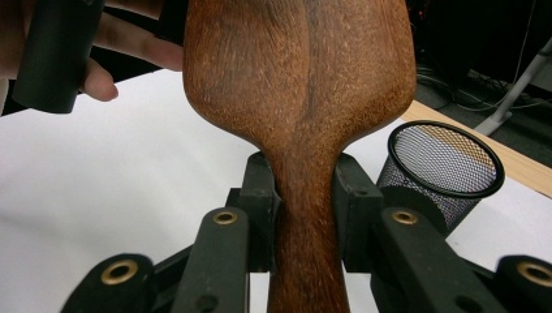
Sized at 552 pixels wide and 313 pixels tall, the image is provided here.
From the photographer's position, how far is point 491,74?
165.9 cm

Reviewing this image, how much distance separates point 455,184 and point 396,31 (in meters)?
0.23

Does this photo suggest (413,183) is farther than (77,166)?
No

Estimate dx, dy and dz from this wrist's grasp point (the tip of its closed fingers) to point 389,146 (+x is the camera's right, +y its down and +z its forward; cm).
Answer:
(8.9, -1.4, 12.9)

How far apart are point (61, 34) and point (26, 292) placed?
0.738ft

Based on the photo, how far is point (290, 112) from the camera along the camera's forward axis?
0.09m

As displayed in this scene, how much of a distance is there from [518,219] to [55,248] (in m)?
0.48

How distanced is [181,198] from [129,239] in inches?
2.52

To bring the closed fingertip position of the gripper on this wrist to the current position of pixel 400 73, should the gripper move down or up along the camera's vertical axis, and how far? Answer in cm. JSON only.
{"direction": "up", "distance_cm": 3.0}

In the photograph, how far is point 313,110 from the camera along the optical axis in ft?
0.28

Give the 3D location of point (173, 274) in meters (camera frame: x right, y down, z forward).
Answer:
(-0.024, 0.028, 0.067)

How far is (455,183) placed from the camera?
0.852 ft

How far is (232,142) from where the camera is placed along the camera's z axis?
0.38 meters

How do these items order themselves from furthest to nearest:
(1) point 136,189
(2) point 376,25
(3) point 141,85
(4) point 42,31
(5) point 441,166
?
(3) point 141,85 → (1) point 136,189 → (5) point 441,166 → (4) point 42,31 → (2) point 376,25

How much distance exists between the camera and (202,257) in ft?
0.18

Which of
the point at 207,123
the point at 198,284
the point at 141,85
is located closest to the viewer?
the point at 198,284

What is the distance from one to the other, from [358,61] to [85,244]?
30.2 cm

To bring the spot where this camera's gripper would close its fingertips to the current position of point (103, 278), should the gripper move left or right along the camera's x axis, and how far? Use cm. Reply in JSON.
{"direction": "left", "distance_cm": 4.3}

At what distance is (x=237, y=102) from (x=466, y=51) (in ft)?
5.67

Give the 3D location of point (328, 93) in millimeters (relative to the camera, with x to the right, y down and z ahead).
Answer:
(16, -19, 85)

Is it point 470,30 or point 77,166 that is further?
point 470,30

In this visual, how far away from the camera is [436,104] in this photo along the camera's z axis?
62.48 inches

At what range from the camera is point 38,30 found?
0.471 ft

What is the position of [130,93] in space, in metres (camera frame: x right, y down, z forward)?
(-0.234, -0.101, 0.456)

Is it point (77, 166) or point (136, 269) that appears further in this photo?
point (77, 166)

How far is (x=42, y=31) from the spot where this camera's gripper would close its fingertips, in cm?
14.9

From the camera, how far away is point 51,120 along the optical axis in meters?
0.40
